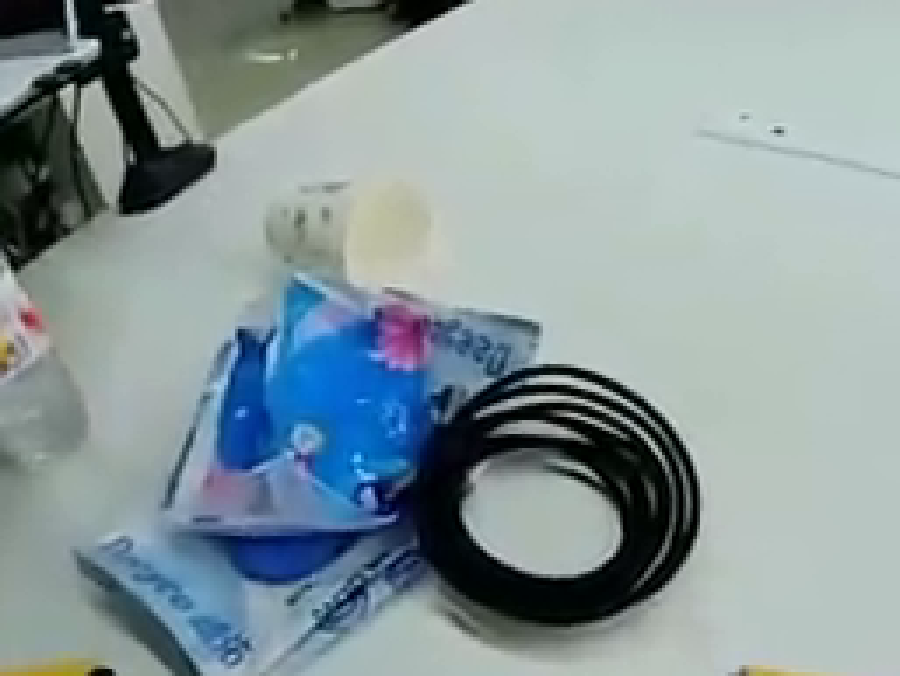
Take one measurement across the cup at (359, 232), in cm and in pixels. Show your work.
True size ≈ 10.1 cm
Opposite edges: (264, 232), (432, 232)
Size in pixels = 432 − 264 = 168 px
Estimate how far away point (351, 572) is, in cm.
27.5
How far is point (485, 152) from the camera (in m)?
0.562
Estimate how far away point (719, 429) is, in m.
0.301
